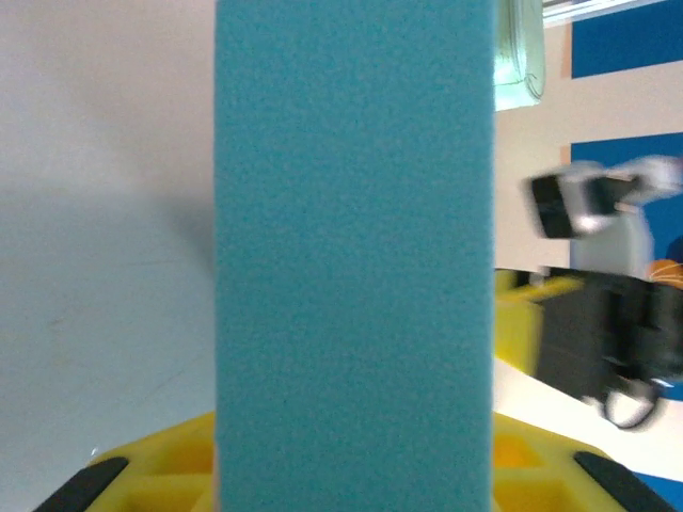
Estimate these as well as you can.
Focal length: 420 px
distance camera the surface at x=155, y=149
Reply in plain English.
Maybe 15.4 centimeters.

Which one is deeper in the image, the box at x=352, y=213 or the surface at x=664, y=307? Reply in plain English.
That's the surface at x=664, y=307.

need distance the box at x=352, y=213 to the surface at x=234, y=400
Reply in plain English.
Looks like 2.5 centimeters.

Need the camera-distance difference: the surface at x=116, y=191 minus the surface at x=234, y=400. Reply in plain English.
Roughly 9.4 centimeters.

Has the surface at x=395, y=405 got more than 3 centimeters of space between it and the camera? Answer yes or no.
yes

i need the depth for the surface at x=437, y=21
Reply in plain English.
The depth is 4.7 centimeters.

Next, the distance between the surface at x=437, y=21 and the surface at x=116, y=191. Reply in plain English.
About 12.9 centimeters apart.

